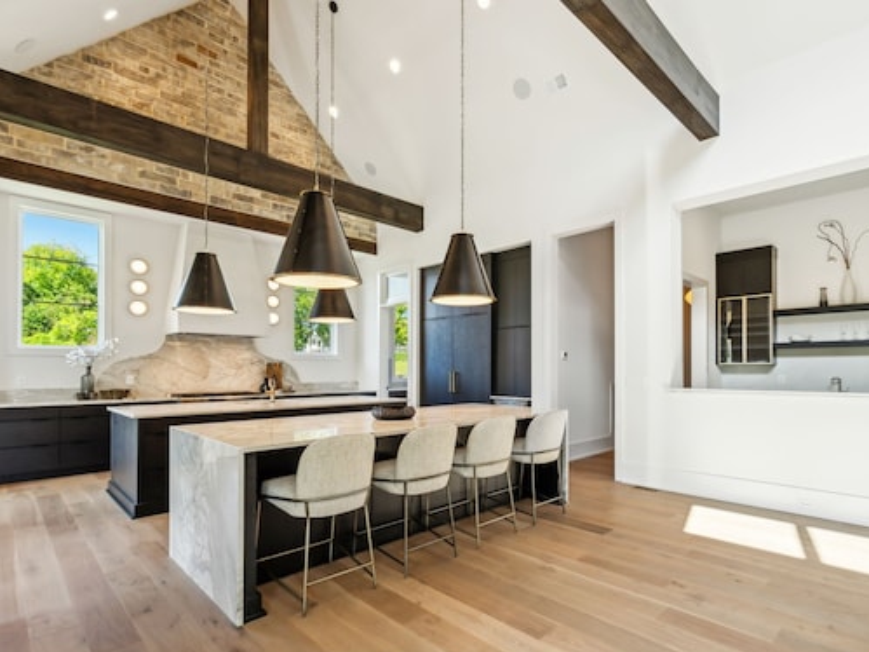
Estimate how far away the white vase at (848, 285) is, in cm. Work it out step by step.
Opposite edges: (848, 266), (848, 304)
Actual size ≈ 40.7 cm
Size in pixels = 304 − 266 = 38 px
Focal length ≈ 490 px
Distance = focal length × actual size ÷ size in pixels = 490 × 40.7 ÷ 38 = 524.8 cm
